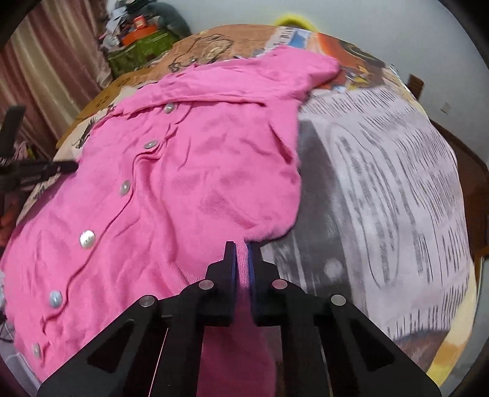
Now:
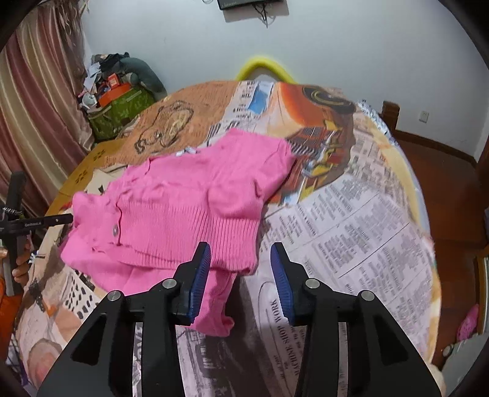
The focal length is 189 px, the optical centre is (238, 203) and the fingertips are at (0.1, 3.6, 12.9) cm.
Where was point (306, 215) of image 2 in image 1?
[354, 100]
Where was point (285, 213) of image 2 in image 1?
[336, 96]
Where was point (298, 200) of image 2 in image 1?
[345, 90]
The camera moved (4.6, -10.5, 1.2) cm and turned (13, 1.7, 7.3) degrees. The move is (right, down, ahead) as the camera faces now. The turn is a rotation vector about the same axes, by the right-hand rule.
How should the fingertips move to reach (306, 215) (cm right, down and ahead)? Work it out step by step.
Same point in image 1: (354, 100)
Lens distortion: too large to triangulate
Estimated depth ≈ 17.7 cm
Right of the camera ≈ 6.6 cm
Down from the camera ≈ 1.2 cm
From the fingertips = (right, down, depth) − fingertips = (6.6, 1.2, 17.7) − (0.1, 3.6, 12.9) = (6.5, -2.4, 4.8) cm
Would closing now pinch that exact spot? no
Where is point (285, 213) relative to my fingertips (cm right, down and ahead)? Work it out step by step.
Same point in image 1: (336, 96)
Lens distortion: too large to triangulate
Estimated depth ≈ 18.6 cm
Right of the camera = (x − centre x) × depth / focal length = (285 − 238) × 18.6 / 189 = 4.6 cm
Down from the camera = (y − centre y) × depth / focal length = (213 − 203) × 18.6 / 189 = 1.0 cm
From the fingertips = (right, down, depth) − fingertips = (4.6, 1.0, 18.6) − (0.1, 3.6, 12.9) = (4.5, -2.6, 5.7) cm
Would closing now pinch that exact spot? no
